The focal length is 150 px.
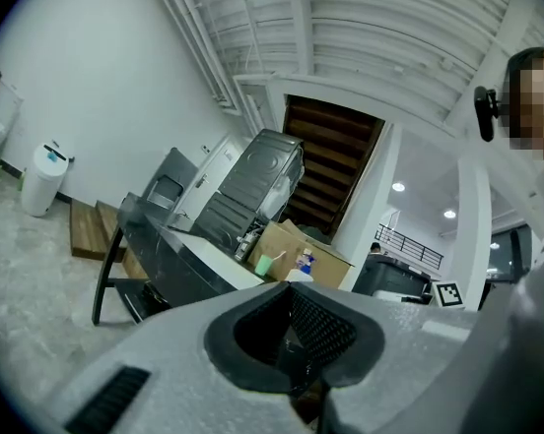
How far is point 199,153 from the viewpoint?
247.6 cm

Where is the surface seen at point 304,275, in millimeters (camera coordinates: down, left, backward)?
(177, -94, -428)

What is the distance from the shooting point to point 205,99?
6.477 ft

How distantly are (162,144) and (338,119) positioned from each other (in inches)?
97.53

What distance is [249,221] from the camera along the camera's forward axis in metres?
1.214

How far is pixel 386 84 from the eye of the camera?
0.923m

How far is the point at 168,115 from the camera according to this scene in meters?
1.656

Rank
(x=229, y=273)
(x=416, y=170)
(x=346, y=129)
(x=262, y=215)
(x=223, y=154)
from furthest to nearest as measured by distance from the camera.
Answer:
(x=223, y=154)
(x=416, y=170)
(x=346, y=129)
(x=262, y=215)
(x=229, y=273)

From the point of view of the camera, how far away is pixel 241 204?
1277 millimetres

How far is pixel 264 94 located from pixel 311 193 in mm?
1805

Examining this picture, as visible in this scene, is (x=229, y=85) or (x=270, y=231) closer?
(x=270, y=231)

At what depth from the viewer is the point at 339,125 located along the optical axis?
1.597 m

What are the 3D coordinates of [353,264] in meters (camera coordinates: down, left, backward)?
(0.329, -0.543, -0.899)

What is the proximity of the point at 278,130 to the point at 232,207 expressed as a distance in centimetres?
173.4

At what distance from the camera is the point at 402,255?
189.98 inches

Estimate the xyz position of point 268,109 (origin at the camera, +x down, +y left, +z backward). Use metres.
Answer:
(-1.758, 0.092, -2.108)

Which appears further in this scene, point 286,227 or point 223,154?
point 223,154

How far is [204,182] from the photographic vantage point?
2903mm

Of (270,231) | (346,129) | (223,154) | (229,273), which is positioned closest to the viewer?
(229,273)

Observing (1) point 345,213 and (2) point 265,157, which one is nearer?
(2) point 265,157

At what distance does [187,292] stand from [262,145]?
1385 mm

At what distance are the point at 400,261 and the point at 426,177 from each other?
2164 millimetres

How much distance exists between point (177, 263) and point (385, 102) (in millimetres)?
1941
